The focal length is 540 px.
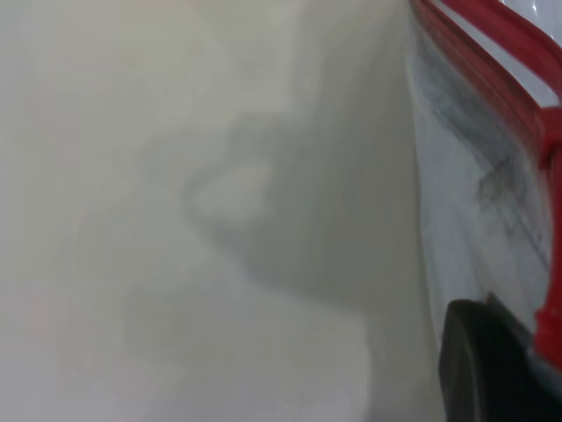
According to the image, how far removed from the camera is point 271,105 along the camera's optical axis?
0.973 feet

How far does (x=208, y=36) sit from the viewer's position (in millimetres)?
321

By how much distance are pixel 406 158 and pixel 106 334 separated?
168 millimetres

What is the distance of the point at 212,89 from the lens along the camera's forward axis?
1.000ft

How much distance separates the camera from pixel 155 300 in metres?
0.254

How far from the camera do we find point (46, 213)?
11.04 inches

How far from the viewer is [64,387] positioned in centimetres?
23.9

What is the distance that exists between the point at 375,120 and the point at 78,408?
7.80 inches

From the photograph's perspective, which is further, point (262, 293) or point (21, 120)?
point (21, 120)

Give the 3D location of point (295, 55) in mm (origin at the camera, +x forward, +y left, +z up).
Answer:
(309, -5, 93)

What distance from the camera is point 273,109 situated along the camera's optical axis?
11.61 inches

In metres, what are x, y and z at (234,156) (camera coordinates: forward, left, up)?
(0.284, 0.028, 0.032)

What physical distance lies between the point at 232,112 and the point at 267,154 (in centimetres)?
3.5

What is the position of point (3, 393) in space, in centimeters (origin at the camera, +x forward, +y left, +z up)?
(24.0, 12.6, -7.8)

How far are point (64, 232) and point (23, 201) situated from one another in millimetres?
32

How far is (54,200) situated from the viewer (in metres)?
0.283

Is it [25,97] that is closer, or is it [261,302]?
[261,302]

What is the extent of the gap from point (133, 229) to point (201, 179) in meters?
0.042

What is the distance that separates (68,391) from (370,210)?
160mm

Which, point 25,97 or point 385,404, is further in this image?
point 25,97

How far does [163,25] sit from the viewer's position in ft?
1.077
